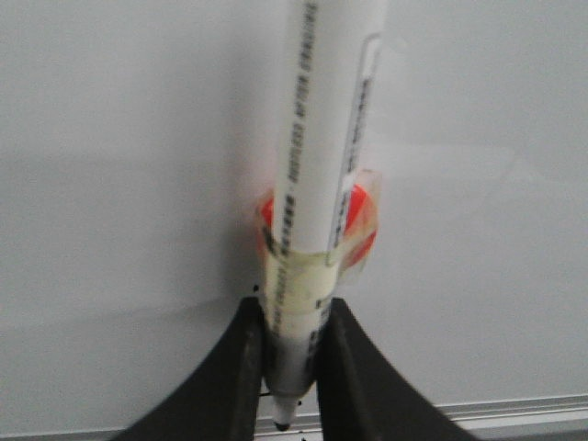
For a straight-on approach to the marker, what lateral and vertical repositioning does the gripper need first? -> Right by 0.6 cm / up by 7.1 cm
